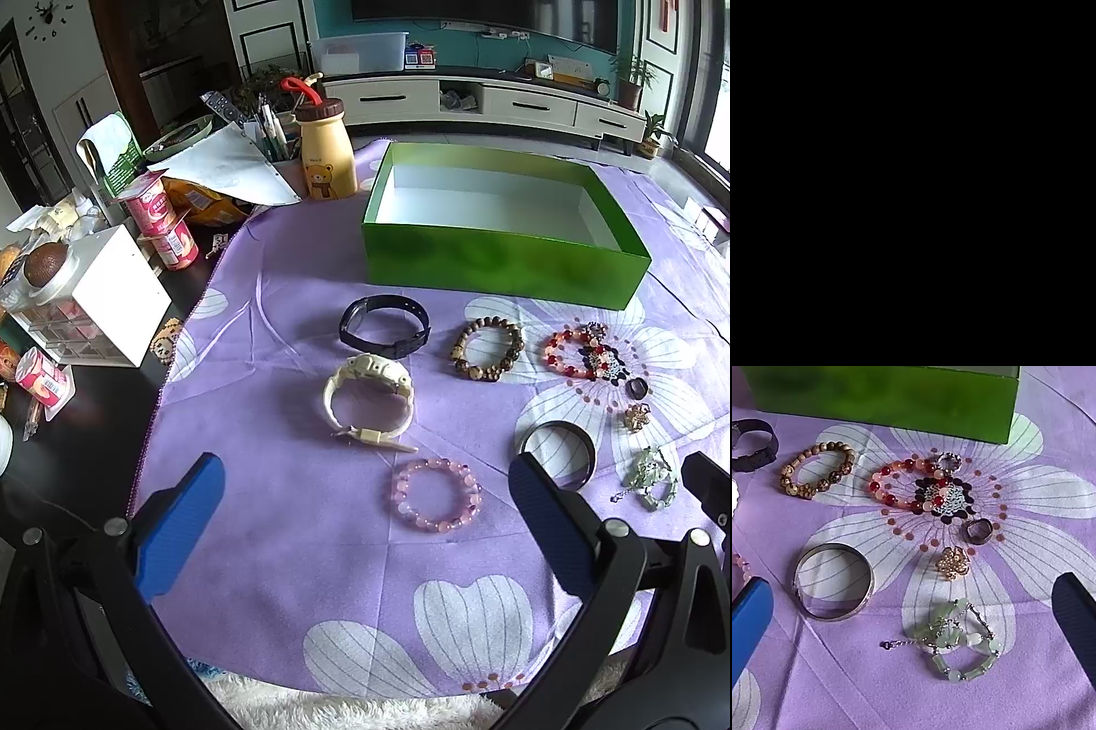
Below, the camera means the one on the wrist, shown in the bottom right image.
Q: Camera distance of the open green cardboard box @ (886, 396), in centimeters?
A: I'd say 27 centimeters.
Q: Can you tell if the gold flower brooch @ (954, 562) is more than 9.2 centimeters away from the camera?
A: Yes.
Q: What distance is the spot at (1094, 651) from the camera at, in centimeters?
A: Looks like 8 centimeters.
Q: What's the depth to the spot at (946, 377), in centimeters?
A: Around 24 centimeters.
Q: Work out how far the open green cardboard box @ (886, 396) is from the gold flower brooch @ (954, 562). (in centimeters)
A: Just about 16 centimeters.
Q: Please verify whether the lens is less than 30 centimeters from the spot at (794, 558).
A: Yes.
